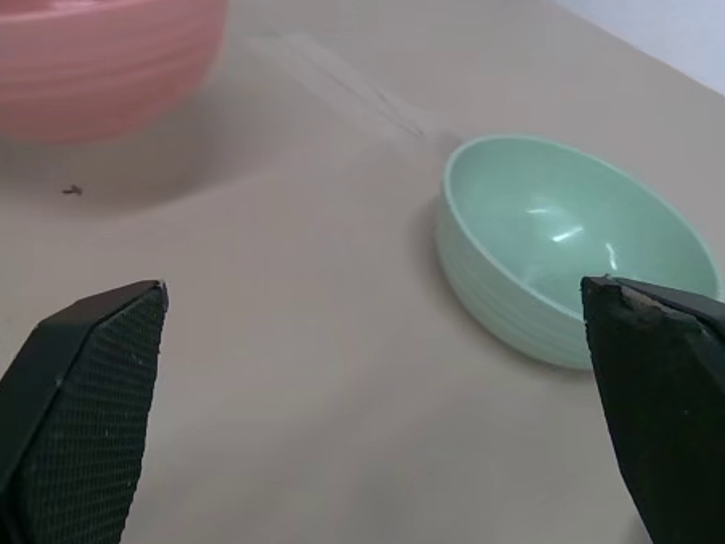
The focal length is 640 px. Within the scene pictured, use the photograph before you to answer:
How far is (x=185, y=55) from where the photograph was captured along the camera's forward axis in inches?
9.17

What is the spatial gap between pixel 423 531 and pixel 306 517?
4.0 cm

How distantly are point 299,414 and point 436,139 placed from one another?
22.6cm

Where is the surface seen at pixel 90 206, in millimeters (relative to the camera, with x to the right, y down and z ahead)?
(-119, -28, 269)

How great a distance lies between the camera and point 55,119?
222mm

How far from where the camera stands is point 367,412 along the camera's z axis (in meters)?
0.24

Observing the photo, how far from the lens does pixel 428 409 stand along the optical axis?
0.828ft

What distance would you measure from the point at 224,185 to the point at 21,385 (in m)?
0.25

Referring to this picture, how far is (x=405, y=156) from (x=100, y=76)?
0.658 ft

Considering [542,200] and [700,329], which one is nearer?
[700,329]

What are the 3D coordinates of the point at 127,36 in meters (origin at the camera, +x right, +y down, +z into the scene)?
(-0.081, -0.081, 0.208)

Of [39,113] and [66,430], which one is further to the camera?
[39,113]

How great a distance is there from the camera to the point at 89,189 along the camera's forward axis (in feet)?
0.91

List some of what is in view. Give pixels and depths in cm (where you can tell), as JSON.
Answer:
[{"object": "green bowl", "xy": [566, 239], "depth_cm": 32.6}, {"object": "pink bowl", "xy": [68, 29]}]

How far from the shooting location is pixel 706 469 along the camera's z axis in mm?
72

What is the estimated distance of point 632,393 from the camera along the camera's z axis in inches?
3.45

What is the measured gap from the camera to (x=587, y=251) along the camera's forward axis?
32.6cm
